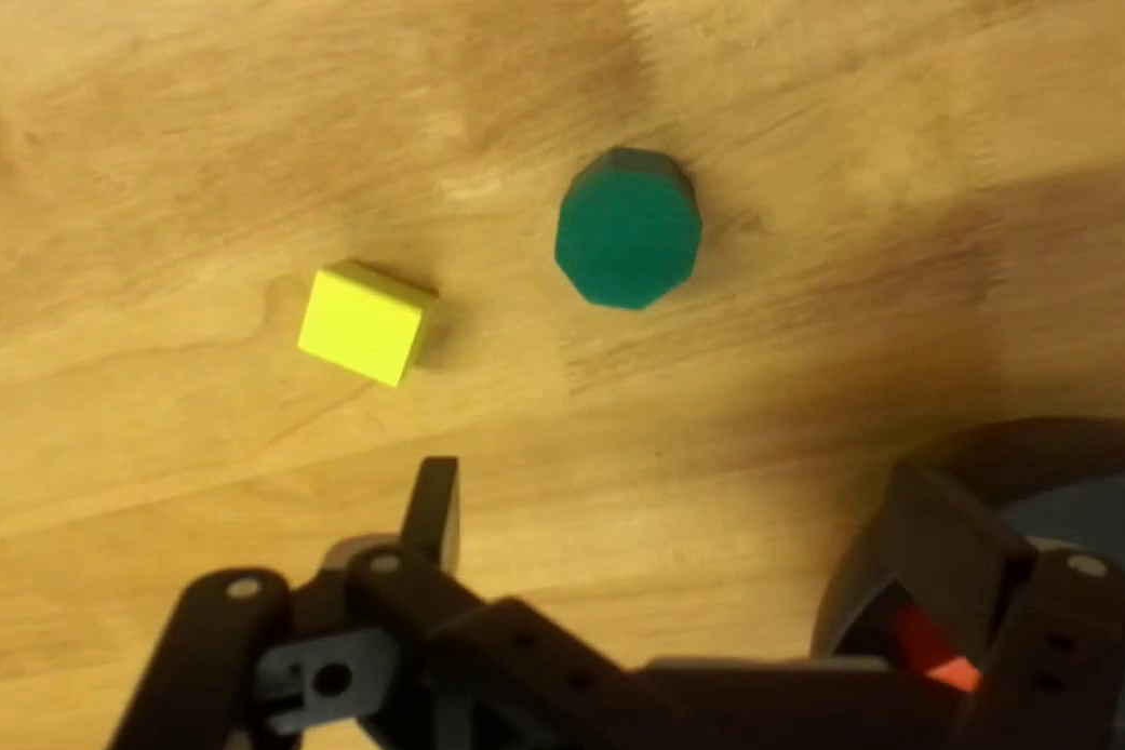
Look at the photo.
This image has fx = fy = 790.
<question>0.8 inches: is the boxy yellow block near (363, 325) wider than that?</question>
<answer>Yes</answer>
<question>What is the depth value of the green block near (628, 240)? Answer in inches.</question>
<answer>8.2 inches</answer>
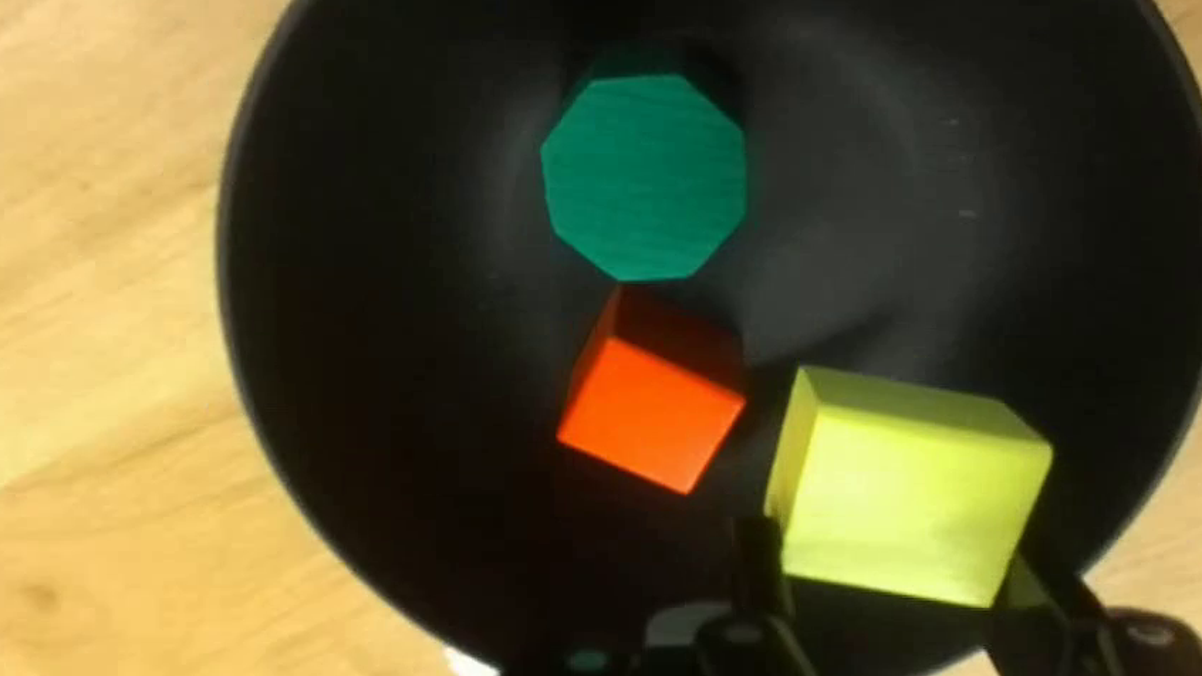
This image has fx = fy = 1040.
<question>0.8 inches: is the red block near (652, 416) wider than that?</question>
<answer>Yes</answer>
<question>What is the depth value of the red block near (652, 416)? Answer in inches.</question>
<answer>8.7 inches</answer>
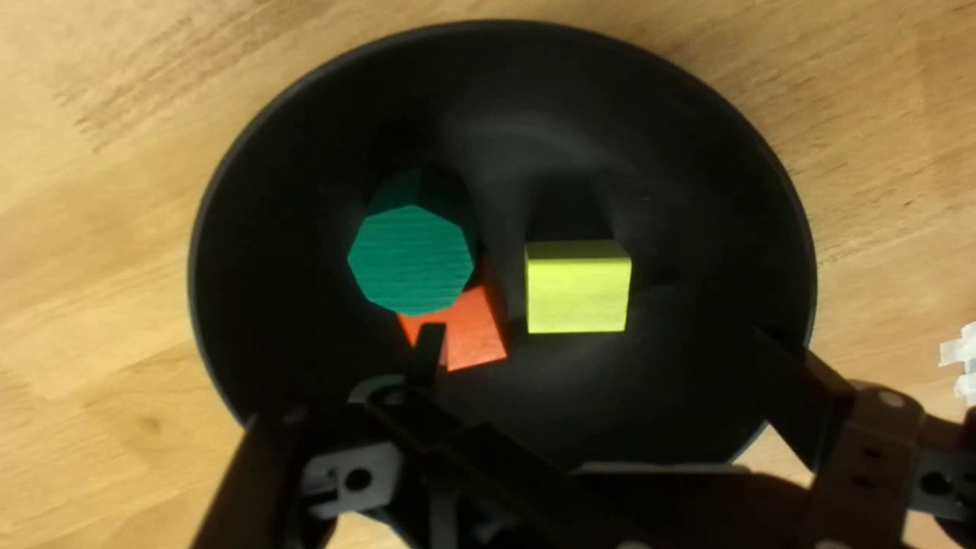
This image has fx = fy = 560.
<question>What is the depth value of the tan wooden table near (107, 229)? Answer in inches.</question>
<answer>8.5 inches</answer>
